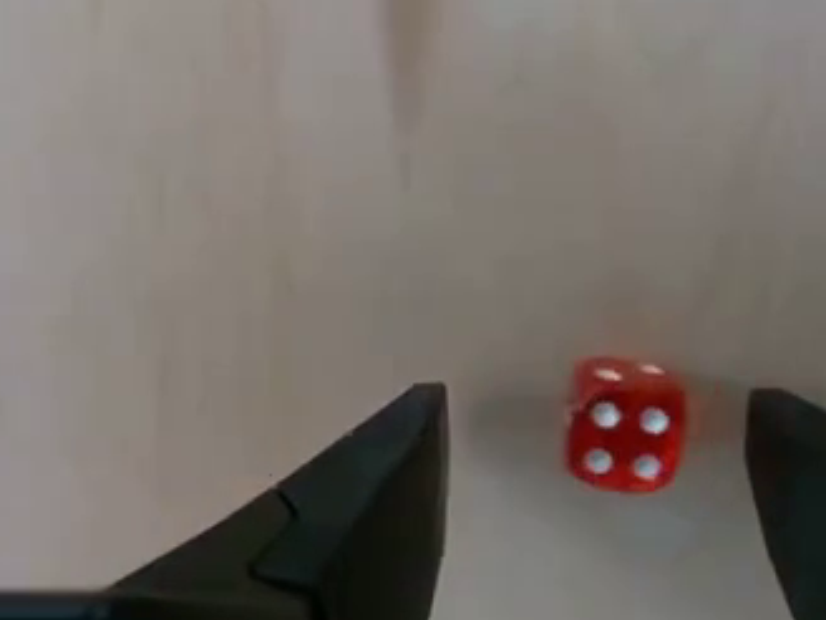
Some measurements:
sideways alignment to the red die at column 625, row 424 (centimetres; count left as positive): -0.3
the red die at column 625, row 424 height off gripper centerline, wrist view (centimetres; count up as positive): 0.5
